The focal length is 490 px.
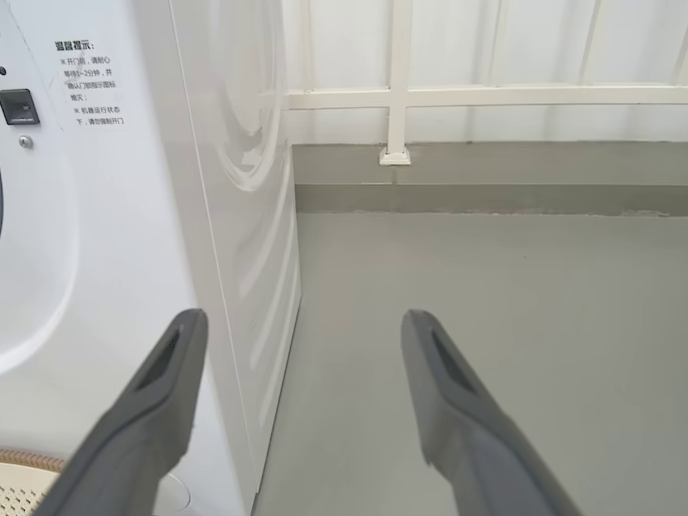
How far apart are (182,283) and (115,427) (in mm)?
276

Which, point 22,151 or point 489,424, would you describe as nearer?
point 489,424

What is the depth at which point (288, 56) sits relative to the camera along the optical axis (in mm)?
1219

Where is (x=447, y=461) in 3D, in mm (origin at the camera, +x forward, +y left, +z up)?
(83, -17, -34)

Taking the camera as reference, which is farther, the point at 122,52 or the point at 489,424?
the point at 122,52

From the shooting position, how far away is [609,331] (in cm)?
83.8

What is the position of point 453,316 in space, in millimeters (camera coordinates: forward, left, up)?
(873, -186, -103)

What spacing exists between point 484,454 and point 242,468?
47.2 cm

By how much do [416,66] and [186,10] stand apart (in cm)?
101.3

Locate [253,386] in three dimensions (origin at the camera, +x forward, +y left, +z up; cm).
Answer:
(52.6, 10.0, -14.2)

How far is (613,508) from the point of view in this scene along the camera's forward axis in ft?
1.866

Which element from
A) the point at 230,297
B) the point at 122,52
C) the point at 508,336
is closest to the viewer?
the point at 122,52

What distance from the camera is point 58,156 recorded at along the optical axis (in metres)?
0.311

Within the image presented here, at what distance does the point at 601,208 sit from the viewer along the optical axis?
1.173 m

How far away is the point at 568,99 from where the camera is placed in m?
1.207

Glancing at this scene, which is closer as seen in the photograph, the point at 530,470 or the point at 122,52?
the point at 530,470

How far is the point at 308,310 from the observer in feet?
2.925

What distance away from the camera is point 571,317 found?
2.841ft

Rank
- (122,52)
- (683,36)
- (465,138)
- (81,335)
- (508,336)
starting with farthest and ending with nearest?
(465,138), (683,36), (508,336), (81,335), (122,52)

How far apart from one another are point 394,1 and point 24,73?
0.969m

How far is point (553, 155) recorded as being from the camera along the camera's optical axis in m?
1.317

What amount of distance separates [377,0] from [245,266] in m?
0.922

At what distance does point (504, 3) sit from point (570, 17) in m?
0.157
